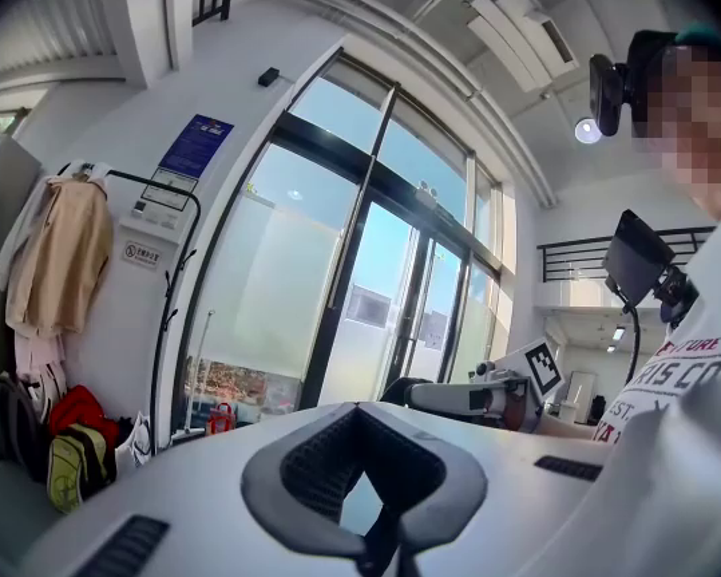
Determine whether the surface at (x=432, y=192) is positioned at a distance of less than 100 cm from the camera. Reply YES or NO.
NO
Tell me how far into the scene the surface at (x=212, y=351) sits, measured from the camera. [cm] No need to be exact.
Close to 123 cm.
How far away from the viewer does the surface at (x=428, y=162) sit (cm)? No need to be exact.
Looks like 249 cm.
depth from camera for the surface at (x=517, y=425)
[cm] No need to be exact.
Its depth is about 15 cm.
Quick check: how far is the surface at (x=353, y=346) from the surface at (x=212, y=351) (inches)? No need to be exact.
~46 in
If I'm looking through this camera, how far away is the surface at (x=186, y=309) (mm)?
1070 mm.
